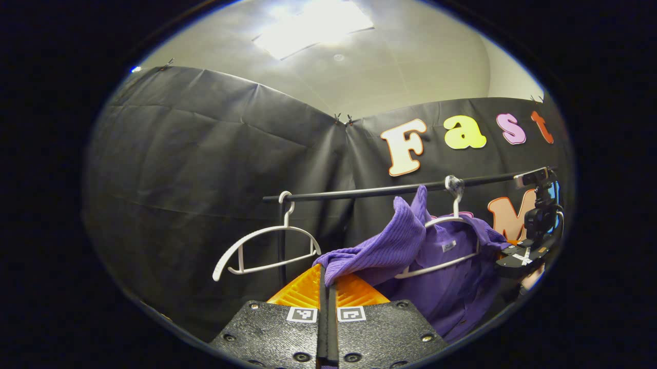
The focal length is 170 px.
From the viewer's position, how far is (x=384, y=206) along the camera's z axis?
0.782 metres

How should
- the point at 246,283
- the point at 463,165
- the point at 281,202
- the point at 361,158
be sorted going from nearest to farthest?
the point at 281,202 → the point at 246,283 → the point at 463,165 → the point at 361,158

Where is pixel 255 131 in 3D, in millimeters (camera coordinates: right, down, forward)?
(-283, -245, 567)

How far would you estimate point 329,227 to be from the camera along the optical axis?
750 millimetres

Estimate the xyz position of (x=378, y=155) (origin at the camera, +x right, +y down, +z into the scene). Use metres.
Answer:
(0.295, -0.207, 0.902)

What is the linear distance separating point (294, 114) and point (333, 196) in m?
0.643

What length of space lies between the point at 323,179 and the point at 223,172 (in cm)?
47.6

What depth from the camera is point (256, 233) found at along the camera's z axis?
255mm

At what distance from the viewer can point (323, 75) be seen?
1689 millimetres

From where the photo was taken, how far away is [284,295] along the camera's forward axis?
0.077m

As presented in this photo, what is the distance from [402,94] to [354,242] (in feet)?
6.422

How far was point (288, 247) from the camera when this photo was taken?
1.900ft

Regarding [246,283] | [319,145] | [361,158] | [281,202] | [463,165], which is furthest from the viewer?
[361,158]

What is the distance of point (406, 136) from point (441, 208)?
0.479m

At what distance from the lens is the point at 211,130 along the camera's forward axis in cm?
43.2

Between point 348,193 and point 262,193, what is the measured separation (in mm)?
365

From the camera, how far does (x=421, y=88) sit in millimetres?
1379

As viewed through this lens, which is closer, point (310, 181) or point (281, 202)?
point (281, 202)

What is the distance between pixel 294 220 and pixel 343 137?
28.37 inches

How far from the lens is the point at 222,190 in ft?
1.452

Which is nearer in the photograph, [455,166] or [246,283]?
[246,283]

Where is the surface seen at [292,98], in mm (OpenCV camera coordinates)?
(-188, -548, 757)
